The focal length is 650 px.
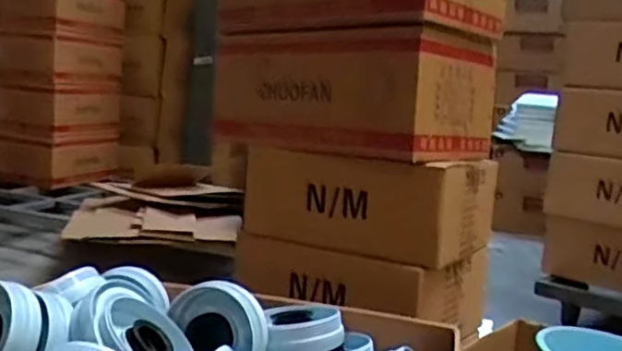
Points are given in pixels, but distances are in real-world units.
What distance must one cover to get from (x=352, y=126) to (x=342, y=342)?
92.7 centimetres

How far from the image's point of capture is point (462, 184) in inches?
71.02

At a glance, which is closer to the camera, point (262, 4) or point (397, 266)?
point (397, 266)

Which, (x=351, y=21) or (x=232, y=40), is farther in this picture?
(x=232, y=40)

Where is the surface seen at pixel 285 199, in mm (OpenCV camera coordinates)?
(-72, 70, 1869)

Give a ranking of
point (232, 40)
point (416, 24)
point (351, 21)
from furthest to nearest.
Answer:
point (232, 40), point (351, 21), point (416, 24)

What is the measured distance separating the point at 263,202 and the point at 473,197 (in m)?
0.609

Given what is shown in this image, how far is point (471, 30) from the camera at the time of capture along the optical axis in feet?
5.782

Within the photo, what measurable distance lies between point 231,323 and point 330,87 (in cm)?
102.9

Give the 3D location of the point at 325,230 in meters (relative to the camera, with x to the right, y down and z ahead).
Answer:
(0.040, 0.152, 1.813)

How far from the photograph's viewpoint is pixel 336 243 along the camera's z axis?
1.803 metres

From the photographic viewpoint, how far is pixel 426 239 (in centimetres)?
169.6

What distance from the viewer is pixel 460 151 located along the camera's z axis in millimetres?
1814

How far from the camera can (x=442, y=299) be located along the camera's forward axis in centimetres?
174.5

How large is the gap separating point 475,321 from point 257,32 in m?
1.088

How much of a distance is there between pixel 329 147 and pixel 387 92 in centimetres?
23.9

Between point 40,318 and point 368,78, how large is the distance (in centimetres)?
107.7

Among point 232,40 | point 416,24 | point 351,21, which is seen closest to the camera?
point 416,24

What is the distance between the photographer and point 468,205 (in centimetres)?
185.6

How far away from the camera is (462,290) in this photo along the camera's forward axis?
187.2 cm

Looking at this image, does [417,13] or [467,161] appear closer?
[417,13]

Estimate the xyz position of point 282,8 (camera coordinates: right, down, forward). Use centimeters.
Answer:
(-8.0, -47.2, 185.5)

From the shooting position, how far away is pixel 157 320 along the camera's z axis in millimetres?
799
